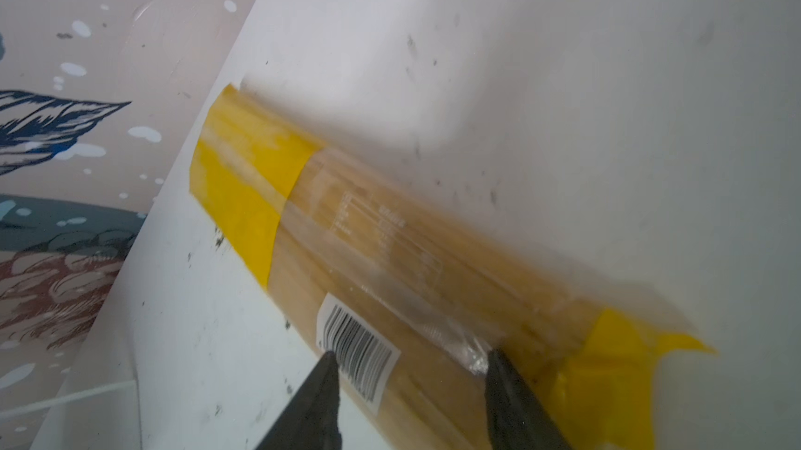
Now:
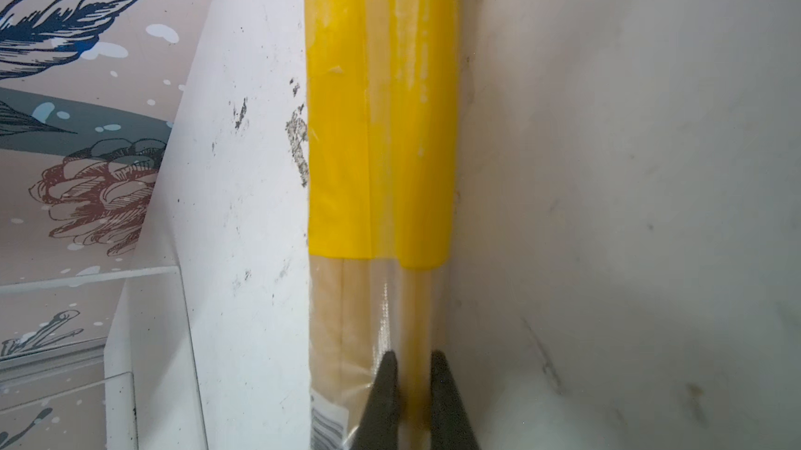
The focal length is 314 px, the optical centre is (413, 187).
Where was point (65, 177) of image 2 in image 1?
[13, 273]
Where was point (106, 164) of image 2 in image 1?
[62, 257]
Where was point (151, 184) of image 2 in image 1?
[112, 273]
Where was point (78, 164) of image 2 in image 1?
[31, 258]
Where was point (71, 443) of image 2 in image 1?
out of view
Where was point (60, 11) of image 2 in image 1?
[40, 118]
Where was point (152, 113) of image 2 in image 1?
[122, 205]
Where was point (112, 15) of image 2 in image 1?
[94, 120]
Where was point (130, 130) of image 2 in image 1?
[95, 222]
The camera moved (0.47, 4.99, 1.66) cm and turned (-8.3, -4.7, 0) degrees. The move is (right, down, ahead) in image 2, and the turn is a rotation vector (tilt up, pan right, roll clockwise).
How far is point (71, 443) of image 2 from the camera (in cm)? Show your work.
In image 1: out of view, so can't triangulate
Depth ~ 61.4 cm
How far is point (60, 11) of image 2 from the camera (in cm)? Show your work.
In image 1: (40, 118)
Lens distortion: small, but non-square pixels can throw off triangulation
Depth ~ 29.4 cm
